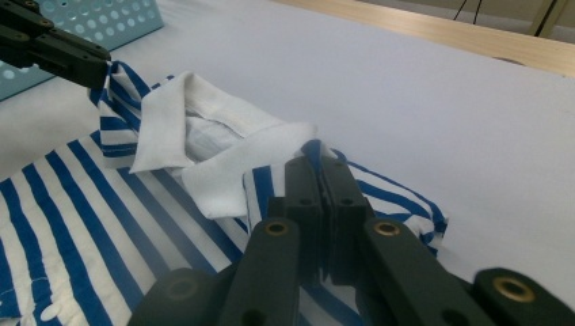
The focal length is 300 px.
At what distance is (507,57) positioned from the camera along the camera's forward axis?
309 millimetres

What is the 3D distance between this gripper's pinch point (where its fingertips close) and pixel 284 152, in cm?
3.5

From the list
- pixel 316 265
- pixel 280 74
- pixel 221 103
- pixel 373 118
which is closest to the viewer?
pixel 316 265

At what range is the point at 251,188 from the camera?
5.19 inches

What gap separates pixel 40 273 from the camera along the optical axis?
0.597 ft

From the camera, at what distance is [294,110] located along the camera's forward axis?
26.1 cm

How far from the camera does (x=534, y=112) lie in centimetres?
22.4

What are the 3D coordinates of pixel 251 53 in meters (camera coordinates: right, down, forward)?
(-0.041, -0.125, 0.339)

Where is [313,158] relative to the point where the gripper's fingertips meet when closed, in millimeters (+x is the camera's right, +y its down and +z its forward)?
(2, -8, 4)

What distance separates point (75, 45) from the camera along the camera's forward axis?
0.20m

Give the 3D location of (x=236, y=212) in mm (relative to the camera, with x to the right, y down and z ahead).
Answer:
(-26, 26, 153)

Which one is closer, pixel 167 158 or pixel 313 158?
pixel 313 158

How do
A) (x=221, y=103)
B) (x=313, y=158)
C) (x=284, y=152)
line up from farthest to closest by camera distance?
(x=221, y=103)
(x=284, y=152)
(x=313, y=158)

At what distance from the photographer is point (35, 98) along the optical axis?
0.34m

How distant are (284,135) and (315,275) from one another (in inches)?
3.30

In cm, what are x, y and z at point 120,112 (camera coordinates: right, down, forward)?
(-12.0, -3.6, 21.0)

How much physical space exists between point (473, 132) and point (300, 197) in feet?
0.64

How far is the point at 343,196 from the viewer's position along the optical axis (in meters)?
0.08

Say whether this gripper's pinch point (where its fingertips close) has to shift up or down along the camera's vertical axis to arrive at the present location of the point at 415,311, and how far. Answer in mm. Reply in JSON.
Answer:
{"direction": "down", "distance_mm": 17}

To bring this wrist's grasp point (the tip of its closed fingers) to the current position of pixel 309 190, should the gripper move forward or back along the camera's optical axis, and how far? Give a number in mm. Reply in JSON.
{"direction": "back", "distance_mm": 26}

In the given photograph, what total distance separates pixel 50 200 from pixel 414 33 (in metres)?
0.41

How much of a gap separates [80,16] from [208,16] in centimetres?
15.8

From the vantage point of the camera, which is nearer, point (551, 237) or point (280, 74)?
point (551, 237)

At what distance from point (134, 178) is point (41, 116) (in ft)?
0.58

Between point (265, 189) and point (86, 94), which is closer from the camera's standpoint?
point (265, 189)

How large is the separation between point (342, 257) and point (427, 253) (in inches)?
0.91

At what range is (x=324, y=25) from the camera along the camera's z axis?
36.4 centimetres
